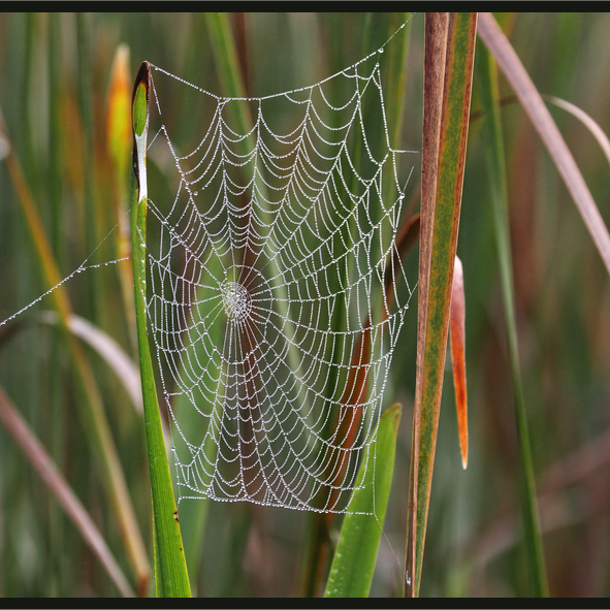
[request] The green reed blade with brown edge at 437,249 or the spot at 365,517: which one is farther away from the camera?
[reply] the spot at 365,517
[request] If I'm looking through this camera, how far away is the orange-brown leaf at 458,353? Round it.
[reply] 49 cm
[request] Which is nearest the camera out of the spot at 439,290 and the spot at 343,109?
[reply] the spot at 439,290
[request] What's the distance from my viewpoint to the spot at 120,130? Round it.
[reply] 70 cm
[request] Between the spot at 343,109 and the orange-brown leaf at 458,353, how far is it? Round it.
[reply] 25 cm
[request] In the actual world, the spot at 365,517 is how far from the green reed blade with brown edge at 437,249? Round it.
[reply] 17 cm
